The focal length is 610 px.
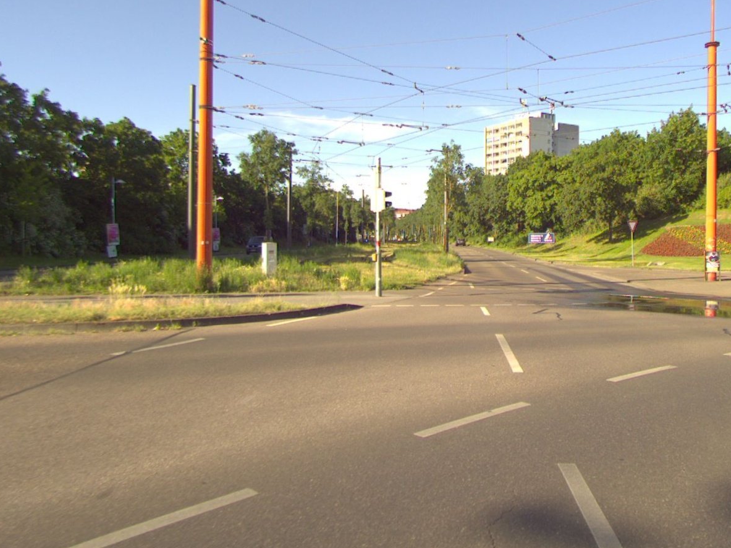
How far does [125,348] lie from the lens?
27.4 ft

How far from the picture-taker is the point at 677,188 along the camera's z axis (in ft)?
180

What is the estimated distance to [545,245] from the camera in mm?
69944

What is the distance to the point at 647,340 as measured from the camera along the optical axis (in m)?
9.20

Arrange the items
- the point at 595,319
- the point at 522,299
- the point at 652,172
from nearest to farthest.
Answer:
the point at 595,319 < the point at 522,299 < the point at 652,172

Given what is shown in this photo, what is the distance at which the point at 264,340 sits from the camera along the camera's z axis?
9.02m

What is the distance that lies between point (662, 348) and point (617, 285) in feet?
48.4

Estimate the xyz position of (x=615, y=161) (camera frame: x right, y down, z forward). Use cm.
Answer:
(2255, -970, 5287)

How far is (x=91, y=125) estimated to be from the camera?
52.7 metres

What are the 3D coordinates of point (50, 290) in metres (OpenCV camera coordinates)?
(-8.60, 0.41, 17.87)

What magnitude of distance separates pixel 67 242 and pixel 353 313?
4114 cm

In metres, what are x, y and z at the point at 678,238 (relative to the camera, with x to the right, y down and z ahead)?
(26.25, -2.82, 49.18)

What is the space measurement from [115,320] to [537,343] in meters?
6.65

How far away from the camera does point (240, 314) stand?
11.2 metres

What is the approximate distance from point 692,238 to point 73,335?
4954 centimetres

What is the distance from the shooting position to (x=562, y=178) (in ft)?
220

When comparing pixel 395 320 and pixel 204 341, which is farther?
pixel 395 320

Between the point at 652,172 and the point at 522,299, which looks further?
the point at 652,172

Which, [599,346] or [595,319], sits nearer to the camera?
[599,346]

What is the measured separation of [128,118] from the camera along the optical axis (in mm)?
56007

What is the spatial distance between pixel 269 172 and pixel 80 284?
75.7ft

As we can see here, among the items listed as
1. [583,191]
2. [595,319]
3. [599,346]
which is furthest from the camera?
[583,191]

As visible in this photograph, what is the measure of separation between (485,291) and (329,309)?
7581 mm
